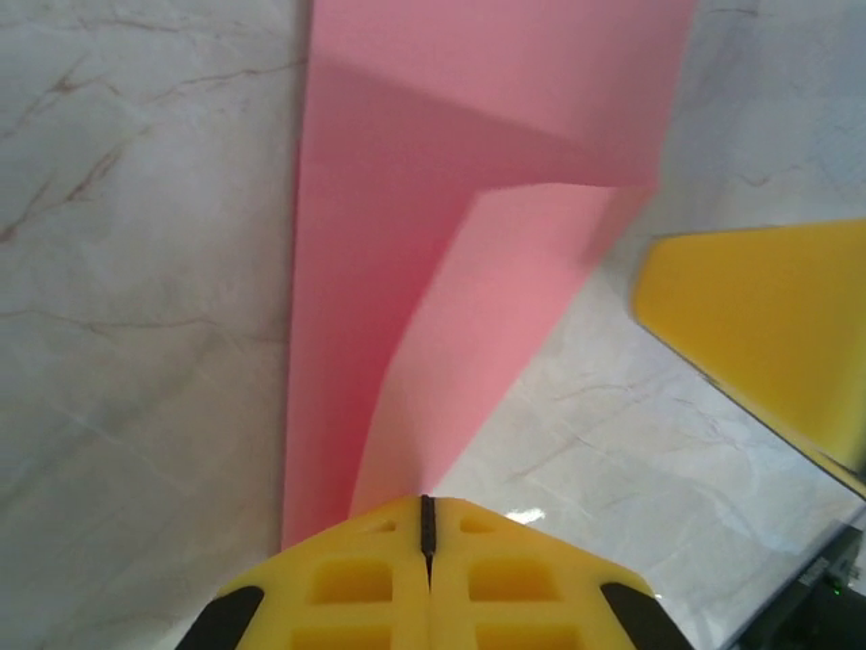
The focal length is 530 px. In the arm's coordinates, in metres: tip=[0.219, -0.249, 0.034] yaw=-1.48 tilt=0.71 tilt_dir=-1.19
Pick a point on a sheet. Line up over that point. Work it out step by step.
Sheet: pixel (406, 244)
Going straight down, the gripper lands at: (374, 487)
Error right in the image ≈ 0.008 m
Error up in the image ≈ 0.047 m
Image right, in the arm's axes = (cos(yaw), sin(yaw)) = (cos(-1.48), sin(-1.48)) = (0.091, -0.996)
Image up, in the arm's axes = (-sin(yaw), cos(yaw)) = (0.996, 0.091)
Move = error right × image right + error up × image up = 0.008 × (0.091, -0.996) + 0.047 × (0.996, 0.091) = (0.048, -0.004) m
Goal = tip + move = (0.219, -0.249) + (0.048, -0.004) = (0.267, -0.253) m
Distance to move = √(0.048² + (-0.004)²) = 0.048 m
Lined up already (within 0.02 m)? 0.048 ≥ 0.02, so no
